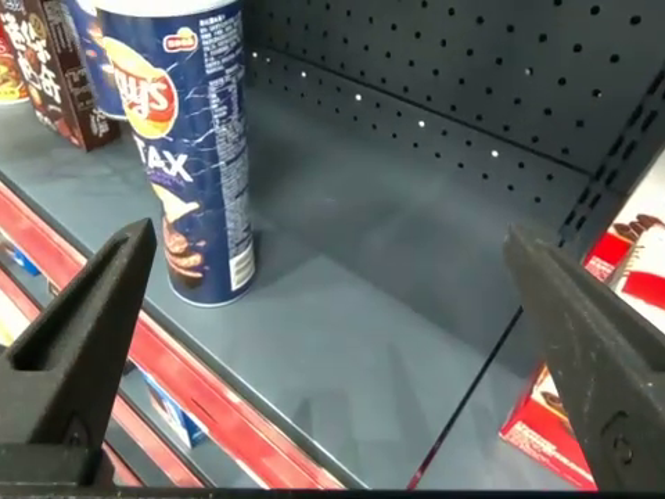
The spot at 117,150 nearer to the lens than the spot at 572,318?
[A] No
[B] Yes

A

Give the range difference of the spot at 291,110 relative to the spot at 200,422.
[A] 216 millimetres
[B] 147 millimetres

A

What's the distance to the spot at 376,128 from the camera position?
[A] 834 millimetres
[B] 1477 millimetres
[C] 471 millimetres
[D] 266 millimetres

C

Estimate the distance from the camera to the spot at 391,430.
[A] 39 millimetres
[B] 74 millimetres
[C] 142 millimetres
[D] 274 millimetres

D

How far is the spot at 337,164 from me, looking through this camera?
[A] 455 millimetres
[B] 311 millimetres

A

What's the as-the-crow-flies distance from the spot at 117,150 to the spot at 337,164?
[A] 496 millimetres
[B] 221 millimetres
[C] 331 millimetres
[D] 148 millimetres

B

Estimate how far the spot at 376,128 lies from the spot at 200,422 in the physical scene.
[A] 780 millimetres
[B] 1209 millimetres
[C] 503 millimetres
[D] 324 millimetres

D

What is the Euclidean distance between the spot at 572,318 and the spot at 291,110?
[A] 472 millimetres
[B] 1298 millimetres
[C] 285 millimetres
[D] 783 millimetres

A

